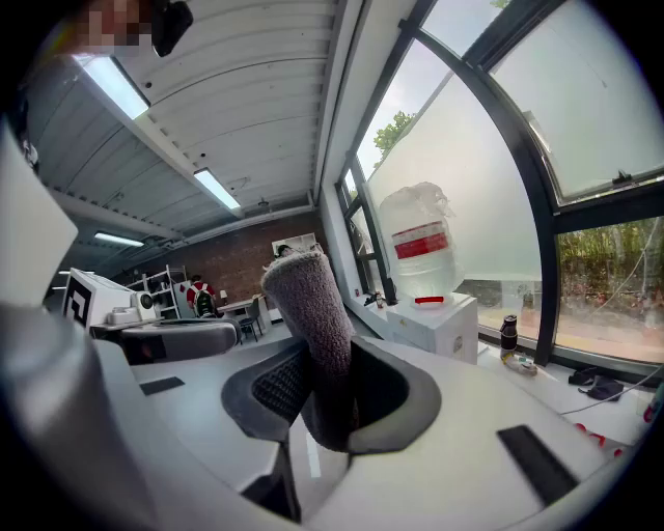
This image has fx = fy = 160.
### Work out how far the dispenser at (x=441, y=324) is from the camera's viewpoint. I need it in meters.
0.44 m

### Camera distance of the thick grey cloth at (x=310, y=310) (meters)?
0.08 m

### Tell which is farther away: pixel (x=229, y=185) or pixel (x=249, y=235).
Pixel (x=249, y=235)

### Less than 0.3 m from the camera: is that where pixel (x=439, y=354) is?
No

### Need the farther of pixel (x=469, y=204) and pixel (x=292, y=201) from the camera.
Pixel (x=292, y=201)

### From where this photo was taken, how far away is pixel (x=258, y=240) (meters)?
3.55 m

